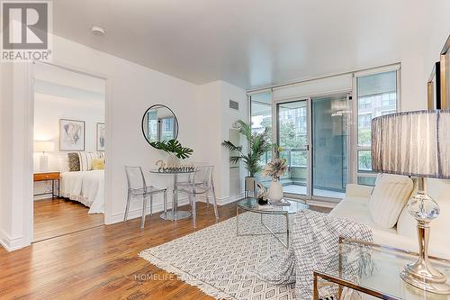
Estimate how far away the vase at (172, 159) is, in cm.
375.2
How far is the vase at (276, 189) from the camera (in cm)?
268.8
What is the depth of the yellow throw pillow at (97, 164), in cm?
557.0
